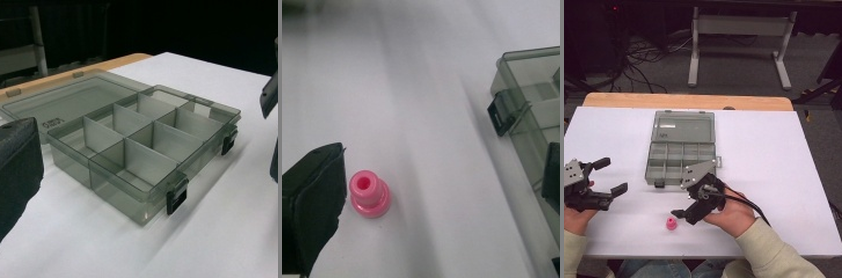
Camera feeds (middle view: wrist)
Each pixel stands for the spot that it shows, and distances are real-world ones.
Between pixel [463, 182] and pixel [327, 116], the distance is 12.3cm.
The z-distance from the camera to pixel [430, 198] is 18.0cm.
In the real scene, pixel [309, 231] and pixel [508, 145] are separated by 16.9cm, point to point.
Between pixel [309, 231] and pixel [483, 136], the nearer to the camera turns out to be pixel [309, 231].
The difference in camera distance, pixel [428, 42] minus pixel [327, 116], is 4.5cm.
